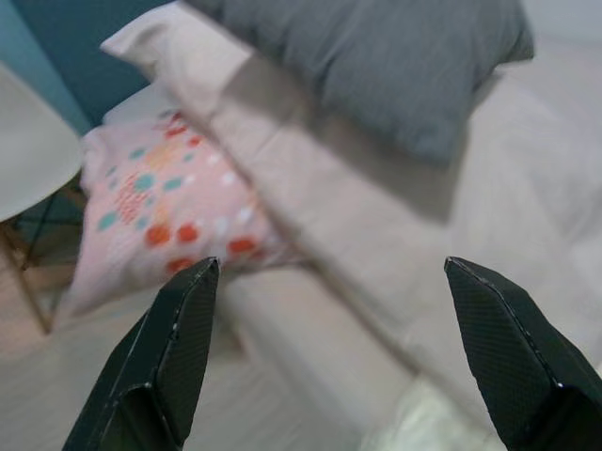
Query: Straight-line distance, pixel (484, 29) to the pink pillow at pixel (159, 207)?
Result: 17.9 in
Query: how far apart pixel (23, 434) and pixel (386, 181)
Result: 41.3 in
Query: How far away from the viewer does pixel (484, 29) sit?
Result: 15.8 in
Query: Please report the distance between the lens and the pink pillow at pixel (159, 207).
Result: 21.1 in
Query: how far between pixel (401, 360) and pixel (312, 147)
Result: 9.6 in
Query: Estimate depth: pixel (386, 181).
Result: 14.8 in
